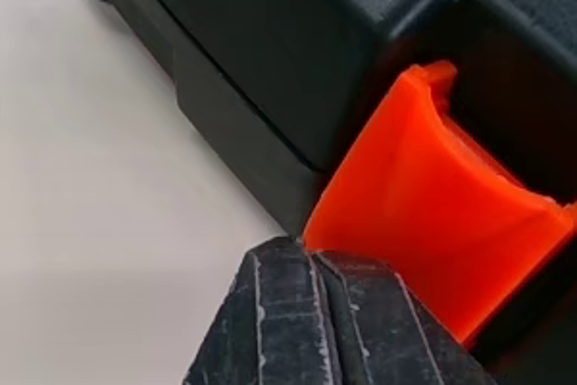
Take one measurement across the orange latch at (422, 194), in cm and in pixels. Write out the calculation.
Physical span ≈ 2.6 cm
Edge pixels: (357, 137), (526, 284)
Span in pixels = √((526 − 357)² + (284 − 137)²) = 224 px
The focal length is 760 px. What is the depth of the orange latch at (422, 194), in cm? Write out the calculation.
Distance = focal length × physical span / span in pixels = 760 × 2.6 / 224 = 8.8 cm
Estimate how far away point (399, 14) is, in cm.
8.8
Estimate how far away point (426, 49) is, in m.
0.092
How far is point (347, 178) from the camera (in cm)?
9.6
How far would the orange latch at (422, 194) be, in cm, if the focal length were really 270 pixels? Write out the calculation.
Distance = focal length × physical span / span in pixels = 270 × 2.6 / 224 = 3.1 cm
